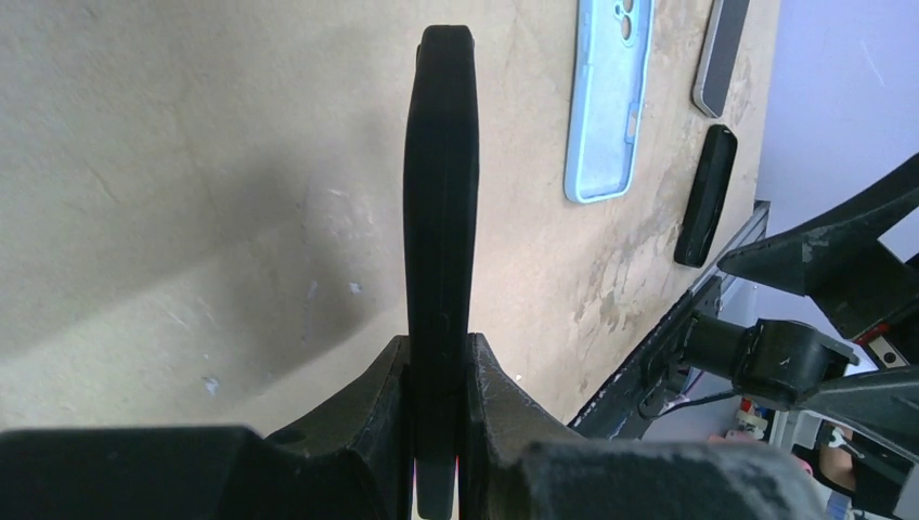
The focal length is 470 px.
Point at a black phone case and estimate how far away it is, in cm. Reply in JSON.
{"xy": [719, 151], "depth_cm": 49.5}
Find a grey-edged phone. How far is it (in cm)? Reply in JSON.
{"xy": [722, 43], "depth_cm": 42.9}
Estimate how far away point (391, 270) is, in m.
0.232
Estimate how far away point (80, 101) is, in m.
0.135
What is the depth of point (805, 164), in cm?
63.3
